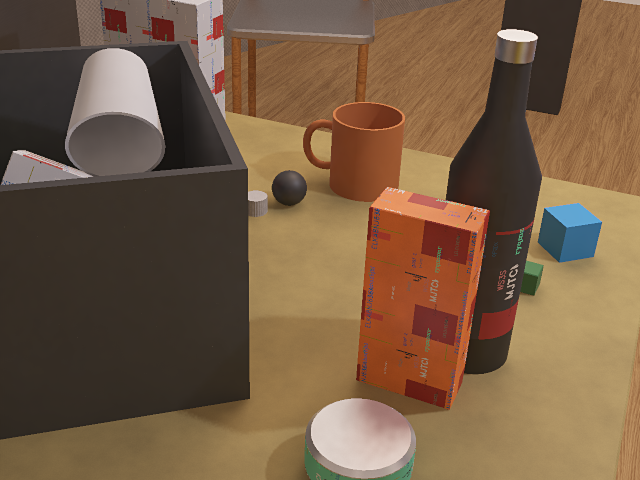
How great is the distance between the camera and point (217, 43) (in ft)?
3.403

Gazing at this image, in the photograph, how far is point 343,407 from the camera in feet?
2.178

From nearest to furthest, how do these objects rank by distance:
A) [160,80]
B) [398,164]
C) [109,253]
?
[109,253], [160,80], [398,164]

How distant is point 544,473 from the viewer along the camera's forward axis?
659mm

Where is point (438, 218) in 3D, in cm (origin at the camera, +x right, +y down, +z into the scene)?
(9.1, -1.6, 64.2)

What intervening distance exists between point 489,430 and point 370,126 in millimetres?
490

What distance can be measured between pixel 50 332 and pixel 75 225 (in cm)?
9.4

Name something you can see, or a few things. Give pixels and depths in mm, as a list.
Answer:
- mug [361, 149]: 999 mm
- cap [257, 203]: 982 mm

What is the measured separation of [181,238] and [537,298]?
0.415 meters

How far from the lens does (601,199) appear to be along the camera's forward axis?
3.486 feet

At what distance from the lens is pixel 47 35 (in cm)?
125.2

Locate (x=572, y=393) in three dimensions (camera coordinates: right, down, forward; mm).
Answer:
(224, 136, 741)

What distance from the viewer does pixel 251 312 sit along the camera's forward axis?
0.827m

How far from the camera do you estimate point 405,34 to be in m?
3.994

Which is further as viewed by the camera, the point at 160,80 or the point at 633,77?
the point at 633,77

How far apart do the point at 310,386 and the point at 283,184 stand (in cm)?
32.3

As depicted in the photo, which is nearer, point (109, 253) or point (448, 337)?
point (109, 253)

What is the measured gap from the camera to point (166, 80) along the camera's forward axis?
33.76 inches
